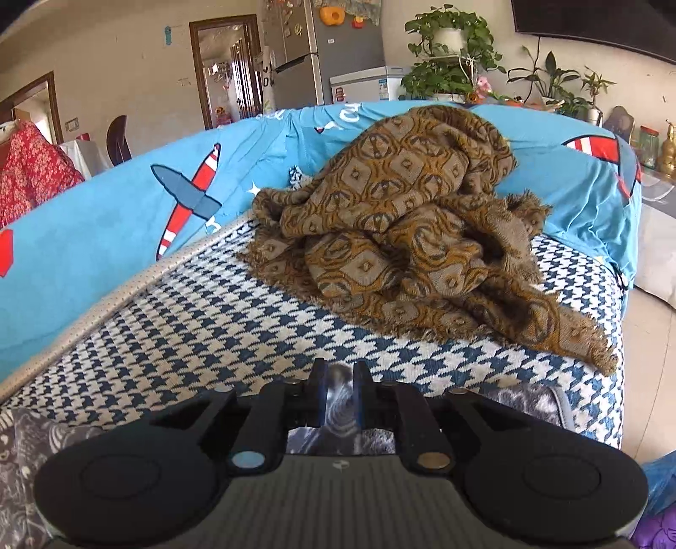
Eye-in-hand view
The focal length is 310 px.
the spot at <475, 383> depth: 19.5 cm
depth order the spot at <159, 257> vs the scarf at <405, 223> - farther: the spot at <159, 257>
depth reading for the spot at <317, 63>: 152.5 cm
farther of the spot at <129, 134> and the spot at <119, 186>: the spot at <129, 134>
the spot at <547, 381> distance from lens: 18.2 cm
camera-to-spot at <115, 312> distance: 31.9 cm
